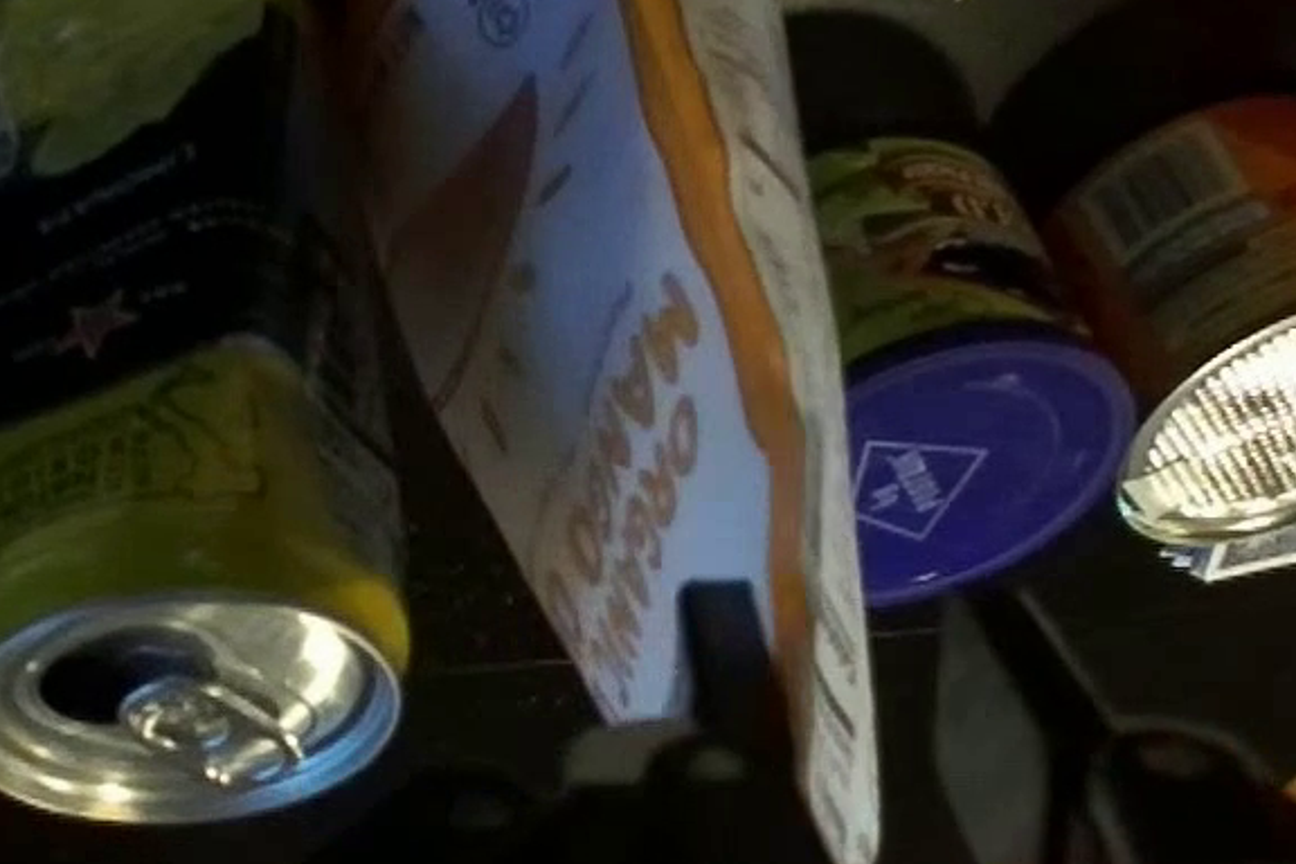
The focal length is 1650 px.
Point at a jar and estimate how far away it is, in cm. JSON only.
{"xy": [959, 316], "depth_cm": 30.8}
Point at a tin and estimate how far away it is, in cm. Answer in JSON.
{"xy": [1229, 282], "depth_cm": 33.3}
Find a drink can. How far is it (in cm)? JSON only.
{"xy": [160, 394], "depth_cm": 20.2}
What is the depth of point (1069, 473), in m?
0.343
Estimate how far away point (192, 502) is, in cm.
19.3
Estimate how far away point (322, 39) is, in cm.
26.4
